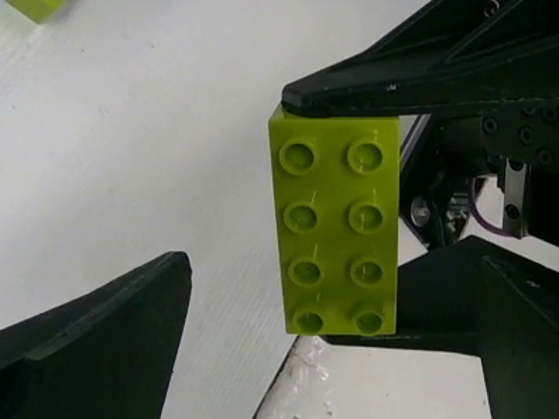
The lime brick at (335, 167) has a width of 1.2 in.
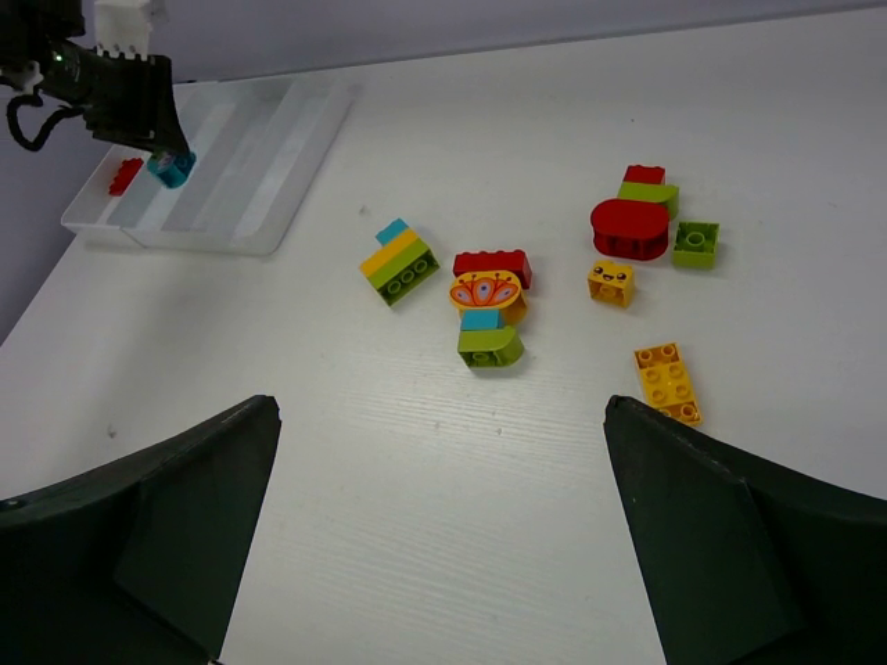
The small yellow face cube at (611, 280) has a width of 1.4 in.
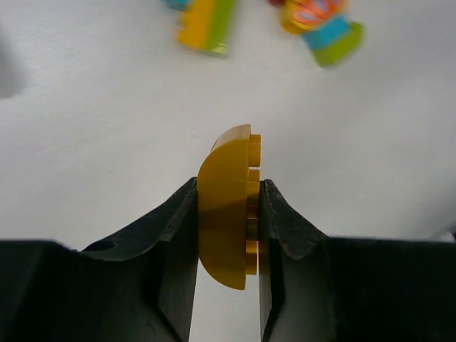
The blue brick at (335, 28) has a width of 0.7 in.
